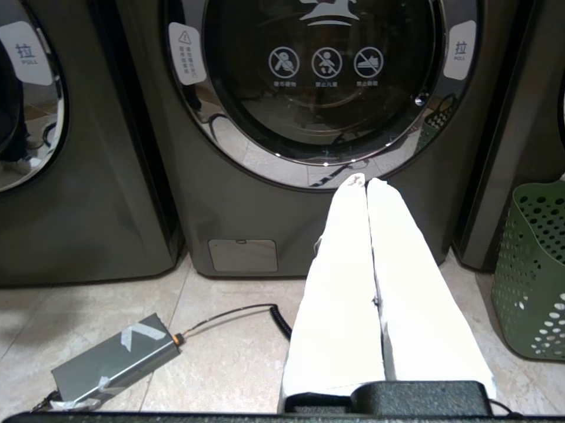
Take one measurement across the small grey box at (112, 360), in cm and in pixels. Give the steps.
True size ≈ 10.6 cm
Edges: (102, 342), (127, 387)
Size in the image = √((127 − 102)² + (387 − 342)²) = 51 px
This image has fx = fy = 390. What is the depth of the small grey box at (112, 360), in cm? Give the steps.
Depth = focal length × true size / size in the image = 390 × 10.6 / 51 = 81.1 cm
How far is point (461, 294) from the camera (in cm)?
98.3
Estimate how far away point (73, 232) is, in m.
0.872
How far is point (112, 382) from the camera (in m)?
0.742
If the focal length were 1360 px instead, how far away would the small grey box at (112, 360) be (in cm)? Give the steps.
Depth = focal length × true size / size in the image = 1360 × 10.6 / 51 = 282.7 cm
